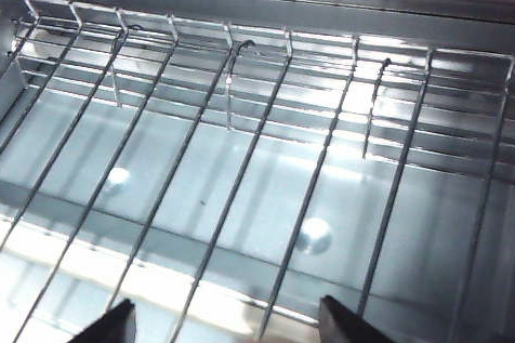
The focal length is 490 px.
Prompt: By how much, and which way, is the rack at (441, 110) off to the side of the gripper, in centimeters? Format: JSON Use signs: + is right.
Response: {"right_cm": 9.8}

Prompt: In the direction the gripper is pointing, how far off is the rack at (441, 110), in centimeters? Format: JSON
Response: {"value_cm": 11.9}

